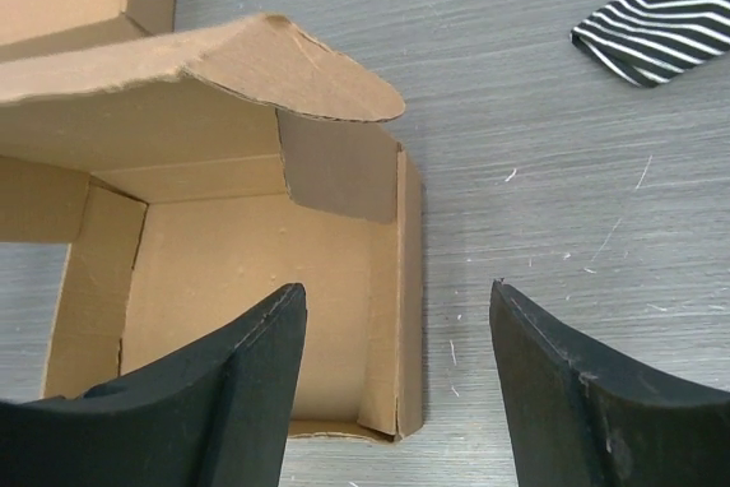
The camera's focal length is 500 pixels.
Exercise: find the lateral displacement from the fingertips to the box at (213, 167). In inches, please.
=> left by 5 inches
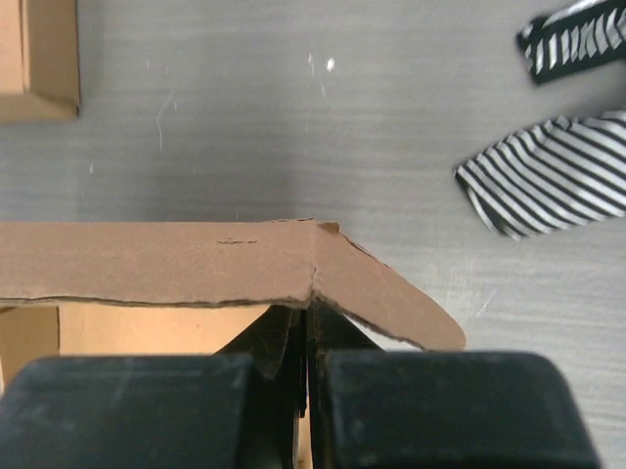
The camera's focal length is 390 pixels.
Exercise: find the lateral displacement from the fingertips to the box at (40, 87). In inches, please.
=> left by 9 inches
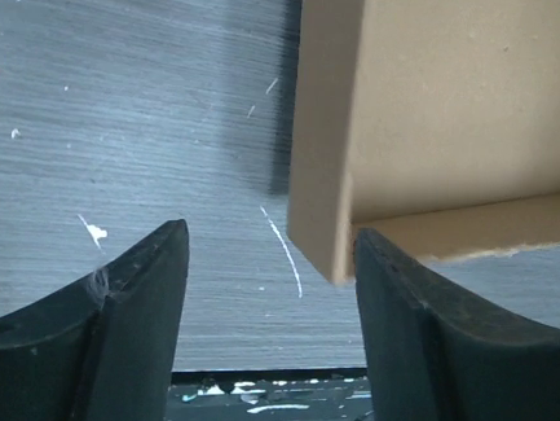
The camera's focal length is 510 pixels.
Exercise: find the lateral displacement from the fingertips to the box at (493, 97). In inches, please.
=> right by 6 inches
